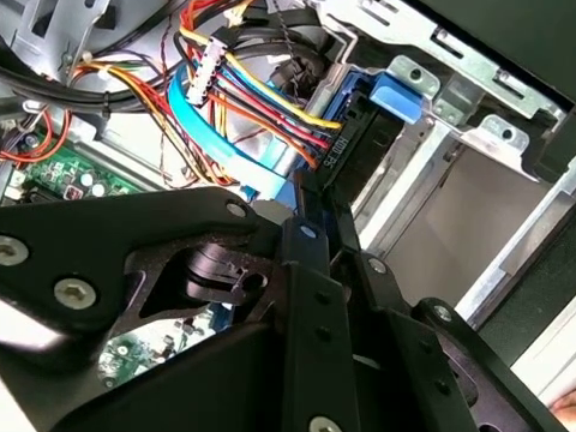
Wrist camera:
Which one is closer to the lens, the black plug at (339, 149) or the surface at (91, 40), in this image? The black plug at (339, 149) is closer to the camera.
Tell me the distance from the viewpoint to the surface at (163, 403). That's 0.066 m.
I'd like to know the distance between the black plug at (339, 149) and the surface at (163, 403). Looks like 0.108 m.
Say the depth of the surface at (249, 431). About 0.068 m from the camera.
From this vantage point, how far off is the surface at (53, 115)? It's 0.297 m away.
How far from the camera would you say the surface at (144, 222) is? I'd estimate 0.091 m.
